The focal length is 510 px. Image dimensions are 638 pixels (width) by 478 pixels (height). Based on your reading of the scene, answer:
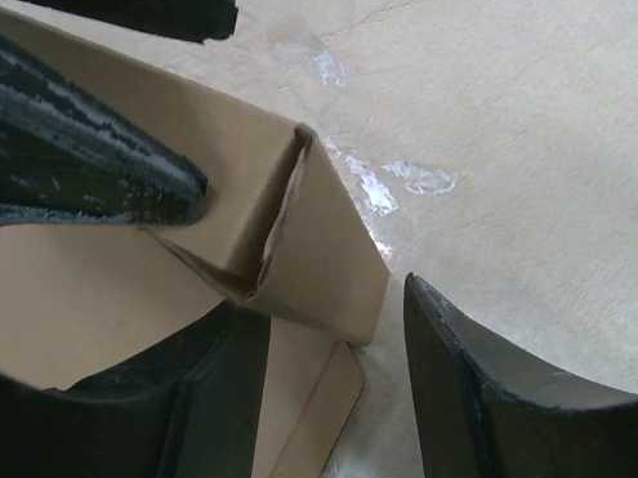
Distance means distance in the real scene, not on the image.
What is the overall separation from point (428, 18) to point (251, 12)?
0.311ft

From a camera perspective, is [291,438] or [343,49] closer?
[291,438]

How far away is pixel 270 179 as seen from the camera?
91 millimetres

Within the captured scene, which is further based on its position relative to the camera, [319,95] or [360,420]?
[319,95]

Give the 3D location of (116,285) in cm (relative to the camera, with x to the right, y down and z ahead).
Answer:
(-9.5, 2.2, 24.2)

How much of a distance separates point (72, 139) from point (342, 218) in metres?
0.070

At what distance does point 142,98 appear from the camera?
0.325ft

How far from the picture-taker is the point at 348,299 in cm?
15.3

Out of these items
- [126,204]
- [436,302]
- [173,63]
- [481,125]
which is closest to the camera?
[126,204]

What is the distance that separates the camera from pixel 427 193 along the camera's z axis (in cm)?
21.6

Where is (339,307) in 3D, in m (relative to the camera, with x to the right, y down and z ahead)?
(0.006, 0.019, 0.146)

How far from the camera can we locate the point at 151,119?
0.320 ft

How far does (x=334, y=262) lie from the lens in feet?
0.424

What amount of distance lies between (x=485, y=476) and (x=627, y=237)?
0.526 ft

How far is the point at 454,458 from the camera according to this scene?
3.29 inches

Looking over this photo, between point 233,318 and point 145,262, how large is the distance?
0.486ft

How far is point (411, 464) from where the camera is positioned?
18.8 cm

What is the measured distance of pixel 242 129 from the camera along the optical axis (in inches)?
3.67

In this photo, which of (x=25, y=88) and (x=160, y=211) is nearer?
(x=25, y=88)

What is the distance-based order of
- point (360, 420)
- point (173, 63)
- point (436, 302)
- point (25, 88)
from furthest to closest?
point (173, 63) → point (360, 420) → point (436, 302) → point (25, 88)

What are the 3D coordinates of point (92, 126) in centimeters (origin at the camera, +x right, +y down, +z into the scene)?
(-3.0, -1.5, 6.8)

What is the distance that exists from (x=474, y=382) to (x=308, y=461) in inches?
5.61

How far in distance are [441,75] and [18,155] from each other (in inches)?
7.82
